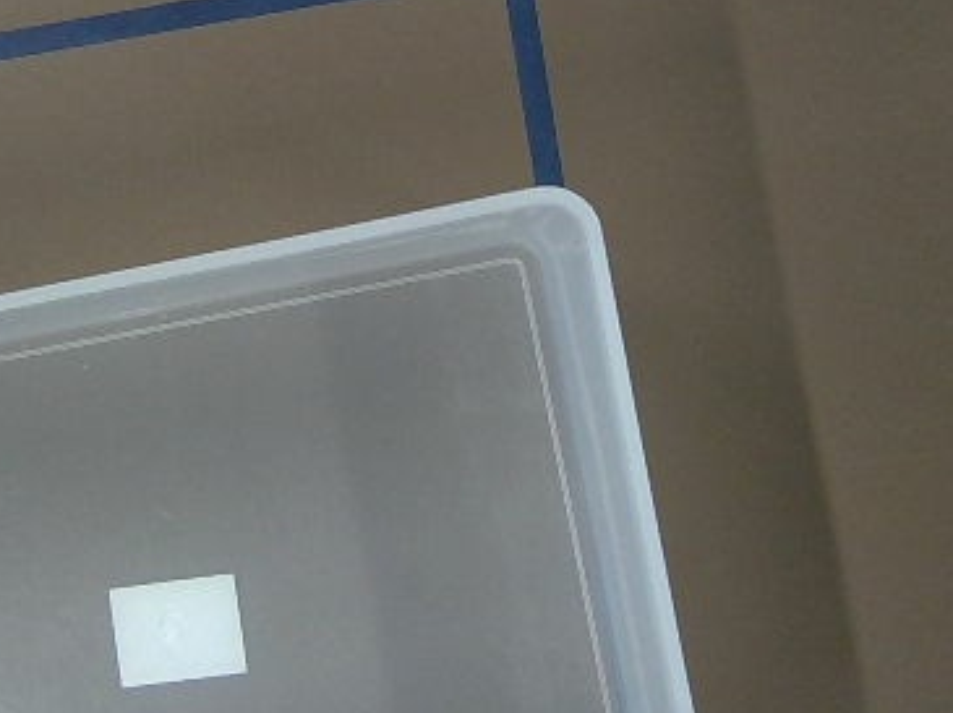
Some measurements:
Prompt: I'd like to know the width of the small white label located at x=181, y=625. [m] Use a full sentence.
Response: Side to side, the width of the small white label located at x=181, y=625 is about 0.044 meters.

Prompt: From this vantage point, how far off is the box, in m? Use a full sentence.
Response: The box has a depth from the camera of 0.426 meters.

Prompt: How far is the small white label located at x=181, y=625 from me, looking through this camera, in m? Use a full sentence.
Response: The distance from the camera to the small white label located at x=181, y=625 is 0.426 meters.

